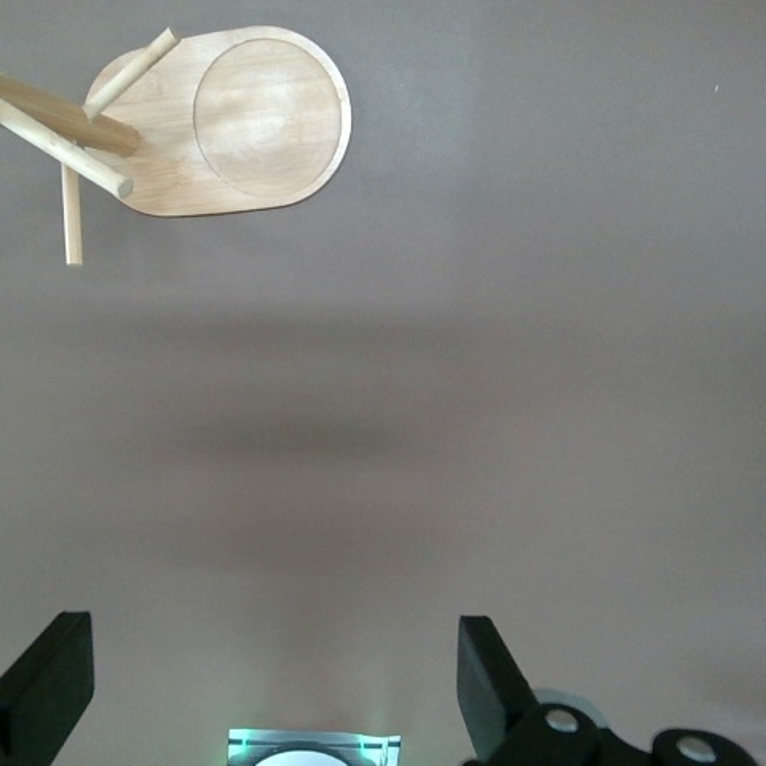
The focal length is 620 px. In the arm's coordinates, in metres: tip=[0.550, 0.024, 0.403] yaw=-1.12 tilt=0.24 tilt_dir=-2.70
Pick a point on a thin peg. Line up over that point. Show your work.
Thin peg: at (5, 115)
Where the gripper would land: (306, 309)
Offset right in the picture ≈ -0.128 m
Offset up in the picture ≈ 0.142 m
Picture right, in the arm's axes = (cos(yaw), sin(yaw)) = (cos(-1.12), sin(-1.12)) = (0.436, -0.900)
Picture up, in the arm's axes = (-sin(yaw), cos(yaw)) = (0.900, 0.436)
Move = offset right × picture right + offset up × picture up = -0.128 × (0.436, -0.900) + 0.142 × (0.900, 0.436) = (0.072, 0.177) m
New position = tip + move = (0.550, 0.024) + (0.072, 0.177) = (0.622, 0.201) m
Distance to move = √(0.072² + 0.177²) = 0.191 m
Lined up to begin with (within 0.02 m)? 0.191 ≥ 0.02, so no
